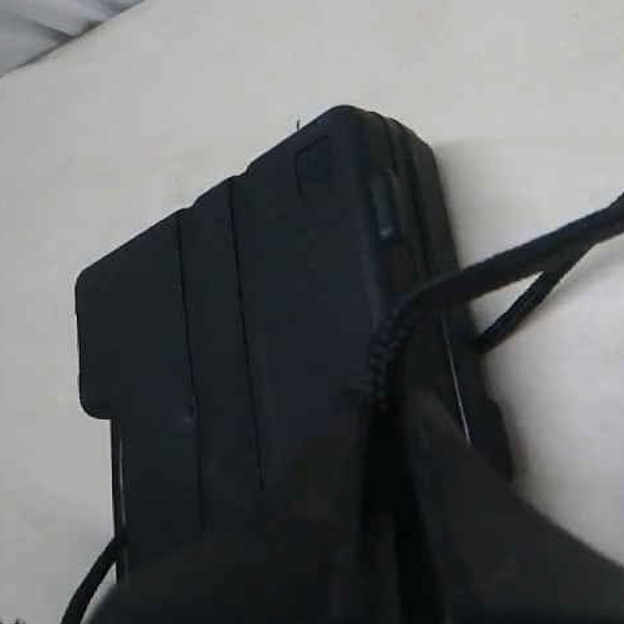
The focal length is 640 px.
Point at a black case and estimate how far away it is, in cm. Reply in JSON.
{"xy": [227, 325], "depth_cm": 26.0}
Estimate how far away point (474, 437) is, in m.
0.22
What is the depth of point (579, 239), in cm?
10.4
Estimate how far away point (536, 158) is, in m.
0.25
